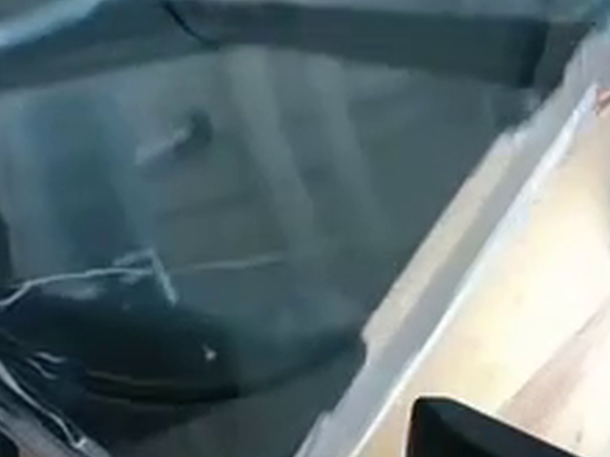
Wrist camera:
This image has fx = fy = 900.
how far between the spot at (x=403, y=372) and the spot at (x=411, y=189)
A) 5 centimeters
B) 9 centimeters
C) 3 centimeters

C

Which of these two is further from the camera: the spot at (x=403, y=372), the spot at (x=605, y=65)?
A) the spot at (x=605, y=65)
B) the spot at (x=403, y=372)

A

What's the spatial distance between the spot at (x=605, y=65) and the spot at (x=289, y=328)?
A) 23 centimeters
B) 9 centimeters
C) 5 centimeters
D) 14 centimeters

B

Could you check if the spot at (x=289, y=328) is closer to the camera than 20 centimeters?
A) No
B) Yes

B

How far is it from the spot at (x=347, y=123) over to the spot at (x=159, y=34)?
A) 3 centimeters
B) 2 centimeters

A

